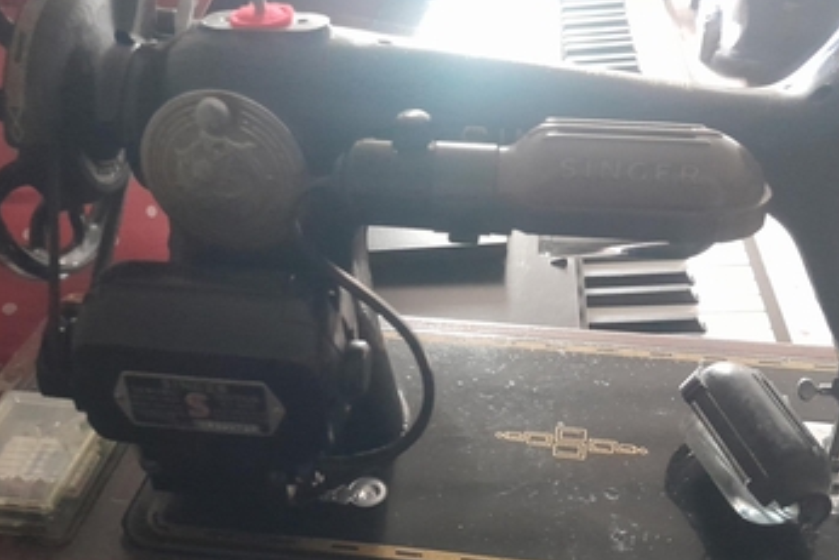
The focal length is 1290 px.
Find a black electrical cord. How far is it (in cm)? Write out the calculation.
Pixel: (396, 326)
Edges: (316, 185), (406, 449)
Size in pixels = sqrt((406 - 316)**2 + (449 - 185)**2) = 279 px
Real size ~ 12.6 cm
Distance = focal length * real size / size in pixels = 1290 * 12.6 / 279 = 58.3 cm
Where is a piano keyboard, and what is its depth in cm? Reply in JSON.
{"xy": [638, 270], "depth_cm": 80.6}
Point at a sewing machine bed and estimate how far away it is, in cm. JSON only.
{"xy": [600, 495], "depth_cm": 59.8}
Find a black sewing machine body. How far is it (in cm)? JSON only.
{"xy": [459, 161], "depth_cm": 51.9}
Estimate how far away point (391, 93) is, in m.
0.536
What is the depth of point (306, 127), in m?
0.536
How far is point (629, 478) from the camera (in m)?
0.607
